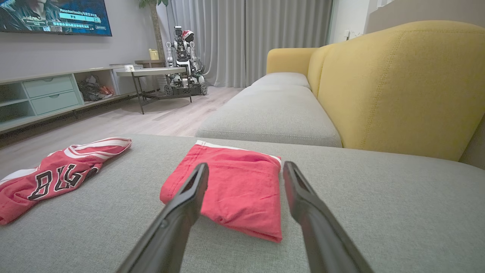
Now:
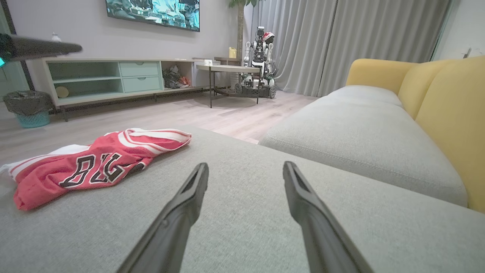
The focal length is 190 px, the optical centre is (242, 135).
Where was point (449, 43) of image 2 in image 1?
[335, 29]
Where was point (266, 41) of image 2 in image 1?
[187, 39]
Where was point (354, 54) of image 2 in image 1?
[269, 45]
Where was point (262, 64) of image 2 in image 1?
[187, 63]
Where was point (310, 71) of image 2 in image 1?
[235, 64]
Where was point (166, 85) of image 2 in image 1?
[85, 99]
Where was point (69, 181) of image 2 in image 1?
[35, 194]
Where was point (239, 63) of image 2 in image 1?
[163, 64]
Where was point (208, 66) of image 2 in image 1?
[130, 72]
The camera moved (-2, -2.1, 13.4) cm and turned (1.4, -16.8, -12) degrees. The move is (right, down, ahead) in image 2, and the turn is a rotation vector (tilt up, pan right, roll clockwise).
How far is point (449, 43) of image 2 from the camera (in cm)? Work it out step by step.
Match in image 1: (335, 29)
Lens distortion: too large to triangulate
Depth: about 180.0 cm
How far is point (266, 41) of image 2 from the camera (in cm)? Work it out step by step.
Match in image 1: (187, 39)
Lens distortion: small
Corrected for the turn = (187, 39) rotated by (-1.4, 16.8, 12) degrees = (264, 44)
Shift in y = 44 - 41 = 3 px, too small to triangulate
Depth: about 301.2 cm
